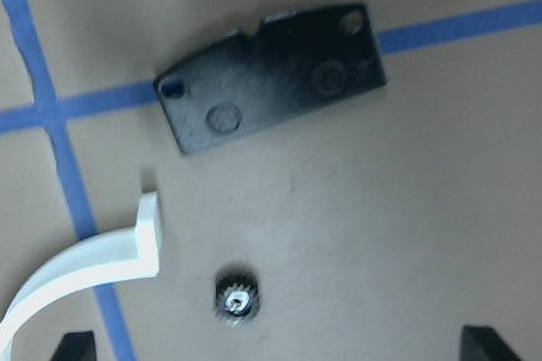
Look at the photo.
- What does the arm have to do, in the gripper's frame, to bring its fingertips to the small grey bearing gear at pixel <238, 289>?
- Left by 0.3 inches; down by 1.1 inches; forward by 4.3 inches.
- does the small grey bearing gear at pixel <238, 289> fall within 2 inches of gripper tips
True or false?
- False.
